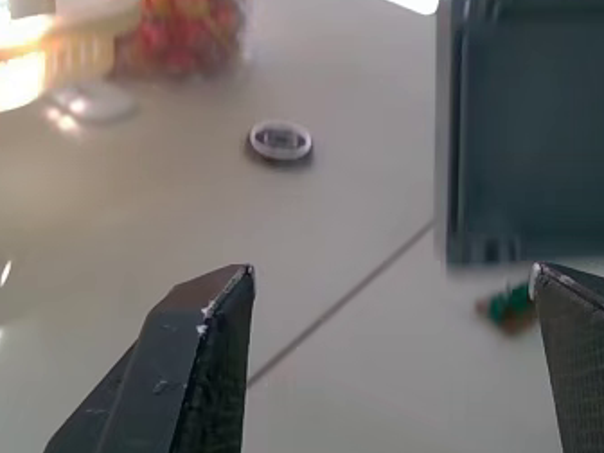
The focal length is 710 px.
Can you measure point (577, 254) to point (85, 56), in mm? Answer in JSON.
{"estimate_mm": 343}
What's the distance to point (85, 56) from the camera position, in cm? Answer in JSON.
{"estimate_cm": 44.5}
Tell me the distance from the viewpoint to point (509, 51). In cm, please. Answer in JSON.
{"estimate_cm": 18.6}
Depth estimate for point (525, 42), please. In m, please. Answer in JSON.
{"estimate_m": 0.185}
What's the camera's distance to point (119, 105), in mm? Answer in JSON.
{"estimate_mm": 549}
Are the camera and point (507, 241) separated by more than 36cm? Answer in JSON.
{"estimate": false}
